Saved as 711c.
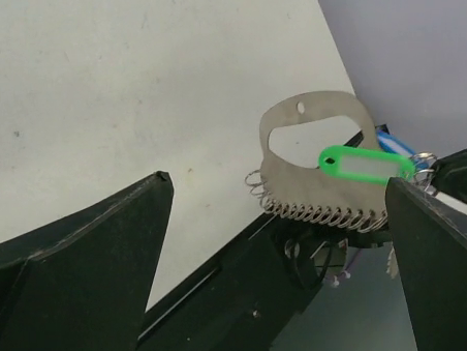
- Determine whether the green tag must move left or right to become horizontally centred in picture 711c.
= left
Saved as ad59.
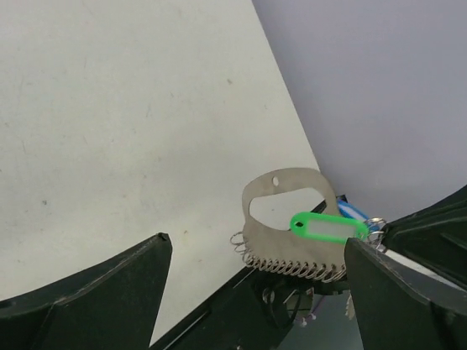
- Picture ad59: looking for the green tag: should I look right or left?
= right
